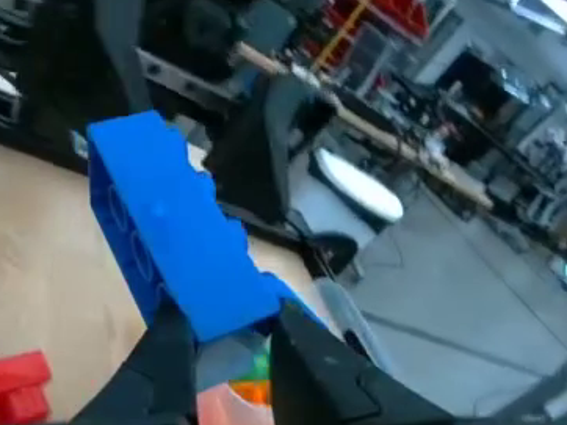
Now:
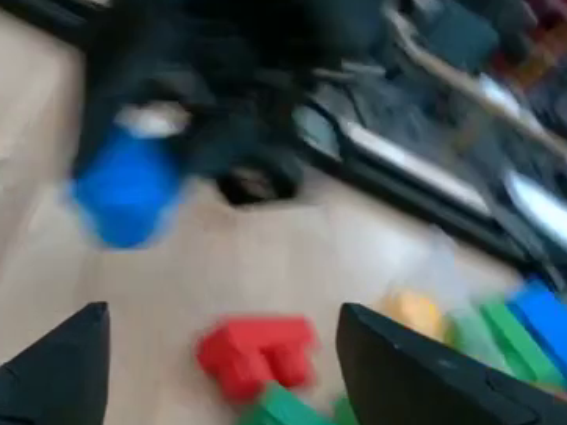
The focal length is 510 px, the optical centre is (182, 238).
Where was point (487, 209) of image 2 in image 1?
hidden
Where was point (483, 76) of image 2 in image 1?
[291, 62]
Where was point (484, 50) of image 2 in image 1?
[287, 36]
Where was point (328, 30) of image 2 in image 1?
moved
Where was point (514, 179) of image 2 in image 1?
[324, 155]
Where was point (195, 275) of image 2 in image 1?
out of view
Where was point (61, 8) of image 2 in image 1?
out of view
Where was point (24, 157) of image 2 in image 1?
out of view
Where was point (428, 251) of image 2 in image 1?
hidden
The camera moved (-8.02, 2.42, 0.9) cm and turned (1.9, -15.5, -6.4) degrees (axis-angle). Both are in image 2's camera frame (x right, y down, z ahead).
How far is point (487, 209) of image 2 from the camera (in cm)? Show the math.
Match in image 1: hidden, so can't triangulate
Depth by eye ≈ 64.2 cm
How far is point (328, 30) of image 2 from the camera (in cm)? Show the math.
Match in image 1: it moved, so can't triangulate
Depth by eye ≈ 20.7 cm
